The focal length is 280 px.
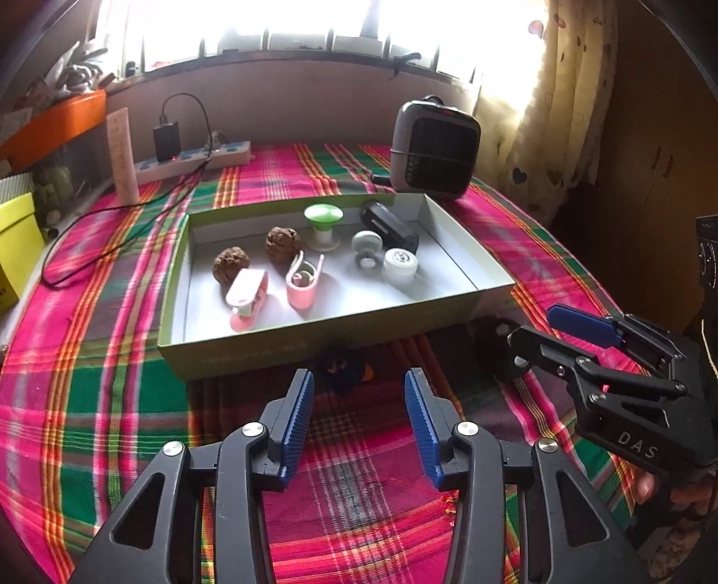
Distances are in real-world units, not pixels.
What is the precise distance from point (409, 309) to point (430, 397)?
2.71 inches

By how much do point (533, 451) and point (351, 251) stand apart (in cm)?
20.8

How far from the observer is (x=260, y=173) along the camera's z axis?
14.02 inches

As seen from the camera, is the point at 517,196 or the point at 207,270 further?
the point at 517,196

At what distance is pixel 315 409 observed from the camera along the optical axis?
142 millimetres

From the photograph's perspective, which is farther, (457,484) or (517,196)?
(517,196)

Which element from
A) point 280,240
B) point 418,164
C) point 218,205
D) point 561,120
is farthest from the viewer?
point 561,120

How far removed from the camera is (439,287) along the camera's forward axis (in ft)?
0.729

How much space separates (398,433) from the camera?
0.451 feet

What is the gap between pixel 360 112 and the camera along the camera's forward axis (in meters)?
0.522

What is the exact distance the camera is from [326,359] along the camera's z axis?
15.0 cm

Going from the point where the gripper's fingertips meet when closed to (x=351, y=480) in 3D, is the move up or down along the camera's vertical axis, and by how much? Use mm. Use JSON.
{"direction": "down", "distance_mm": 52}

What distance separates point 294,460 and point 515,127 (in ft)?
2.851

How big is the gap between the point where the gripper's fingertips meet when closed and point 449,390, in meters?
0.066

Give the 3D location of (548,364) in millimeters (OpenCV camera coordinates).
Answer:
(95, 30, 112)

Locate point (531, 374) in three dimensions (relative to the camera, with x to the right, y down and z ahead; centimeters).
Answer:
(12.9, 5.2, 17.3)

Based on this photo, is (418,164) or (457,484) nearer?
(457,484)

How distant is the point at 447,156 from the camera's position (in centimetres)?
30.3

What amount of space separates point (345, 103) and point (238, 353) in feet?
1.965

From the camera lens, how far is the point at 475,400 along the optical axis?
0.512 ft

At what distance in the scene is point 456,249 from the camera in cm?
24.6

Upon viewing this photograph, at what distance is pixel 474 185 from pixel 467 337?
38.6 centimetres

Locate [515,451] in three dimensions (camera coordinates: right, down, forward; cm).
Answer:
(4.9, 4.6, 6.7)

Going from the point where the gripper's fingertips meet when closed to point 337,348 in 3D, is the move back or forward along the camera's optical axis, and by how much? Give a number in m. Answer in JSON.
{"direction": "forward", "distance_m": 0.024}

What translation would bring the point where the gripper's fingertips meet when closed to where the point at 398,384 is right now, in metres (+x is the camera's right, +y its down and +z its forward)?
(0.024, 0.013, 0.029)

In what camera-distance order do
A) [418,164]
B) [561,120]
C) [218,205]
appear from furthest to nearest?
[561,120] > [418,164] > [218,205]

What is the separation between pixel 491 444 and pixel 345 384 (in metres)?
0.089
